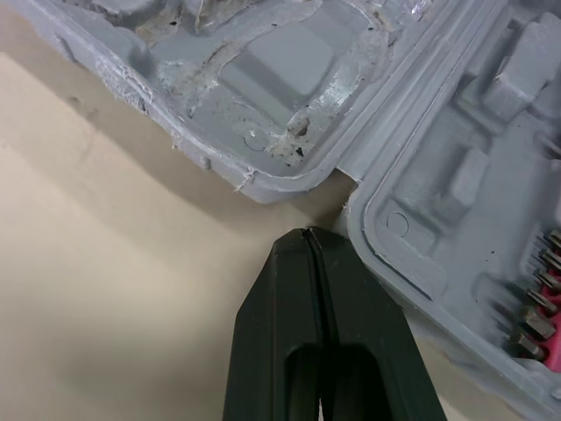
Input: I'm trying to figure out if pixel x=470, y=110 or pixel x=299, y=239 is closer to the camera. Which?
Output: pixel x=299, y=239
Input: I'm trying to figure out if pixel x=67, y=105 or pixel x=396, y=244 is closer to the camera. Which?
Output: pixel x=396, y=244
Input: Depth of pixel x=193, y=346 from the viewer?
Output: 9.3 centimeters
